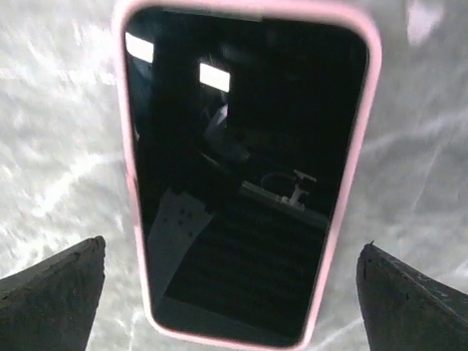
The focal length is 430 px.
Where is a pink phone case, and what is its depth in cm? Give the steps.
Location: (245, 167)
Opposite edges: (125, 156), (351, 182)
Size in pixels = √((351 - 125)² + (182 - 156)²) = 227 px
True size ≈ 8.0 cm
Distance = focal length × true size / size in pixels = 430 × 8.0 / 227 = 15.2 cm
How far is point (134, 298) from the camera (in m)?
0.21
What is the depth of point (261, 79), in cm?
13.1
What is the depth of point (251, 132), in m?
0.14
